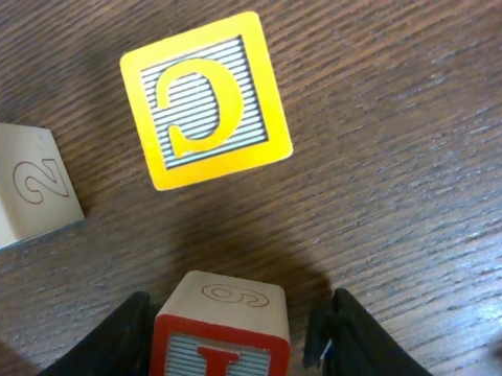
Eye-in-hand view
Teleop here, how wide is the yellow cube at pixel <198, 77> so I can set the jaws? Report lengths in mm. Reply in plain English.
The span of the yellow cube at pixel <198, 77> from edge to edge is 30 mm.
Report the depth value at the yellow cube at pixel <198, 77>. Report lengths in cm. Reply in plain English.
The estimated depth of the yellow cube at pixel <198, 77> from the camera is 6.9 cm.
